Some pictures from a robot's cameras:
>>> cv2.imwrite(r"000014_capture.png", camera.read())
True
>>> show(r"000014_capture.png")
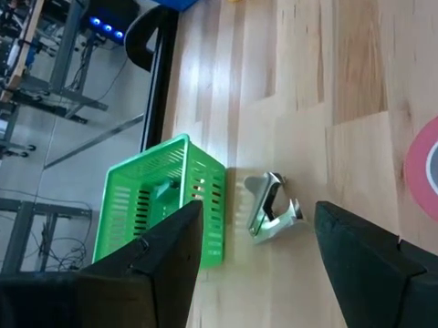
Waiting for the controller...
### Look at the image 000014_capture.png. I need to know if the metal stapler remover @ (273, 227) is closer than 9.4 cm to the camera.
no

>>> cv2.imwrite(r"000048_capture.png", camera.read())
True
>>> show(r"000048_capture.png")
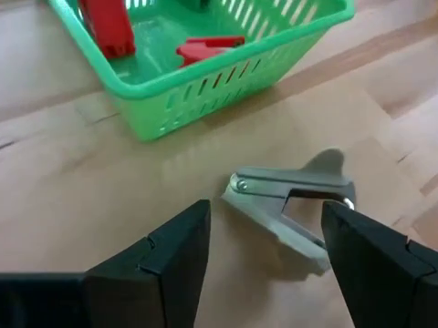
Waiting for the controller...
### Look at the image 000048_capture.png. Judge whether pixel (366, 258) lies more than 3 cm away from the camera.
yes

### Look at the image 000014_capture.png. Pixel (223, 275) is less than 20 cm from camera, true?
no

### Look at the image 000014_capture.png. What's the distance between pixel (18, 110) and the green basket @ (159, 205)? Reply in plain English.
I'd say 429.0 cm.

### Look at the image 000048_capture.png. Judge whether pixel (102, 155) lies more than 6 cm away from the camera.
yes

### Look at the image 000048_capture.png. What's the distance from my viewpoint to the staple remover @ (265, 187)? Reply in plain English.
The camera is 13.0 cm from the staple remover @ (265, 187).

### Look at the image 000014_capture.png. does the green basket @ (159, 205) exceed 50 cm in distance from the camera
no

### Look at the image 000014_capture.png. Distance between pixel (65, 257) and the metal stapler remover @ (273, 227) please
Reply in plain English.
325.6 cm

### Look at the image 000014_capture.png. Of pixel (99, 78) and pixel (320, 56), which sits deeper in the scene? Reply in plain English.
Probably pixel (99, 78).

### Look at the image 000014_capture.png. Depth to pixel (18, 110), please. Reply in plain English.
Its depth is about 382.3 cm.

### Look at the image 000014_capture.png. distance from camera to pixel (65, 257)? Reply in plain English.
About 294.6 cm from the camera.

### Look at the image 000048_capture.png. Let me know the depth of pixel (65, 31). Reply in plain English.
The depth is 16.7 cm.

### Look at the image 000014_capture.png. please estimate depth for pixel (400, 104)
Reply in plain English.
It's 17.6 cm away.

